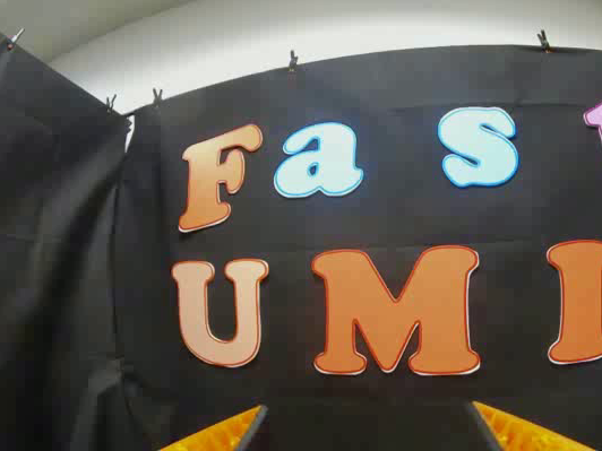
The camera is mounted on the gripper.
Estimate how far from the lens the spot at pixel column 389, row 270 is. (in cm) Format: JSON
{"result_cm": 78}
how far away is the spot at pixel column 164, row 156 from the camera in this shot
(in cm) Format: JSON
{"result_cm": 125}
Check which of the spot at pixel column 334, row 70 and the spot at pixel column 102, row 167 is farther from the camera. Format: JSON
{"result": "spot at pixel column 102, row 167"}
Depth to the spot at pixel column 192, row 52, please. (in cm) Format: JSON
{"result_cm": 150}
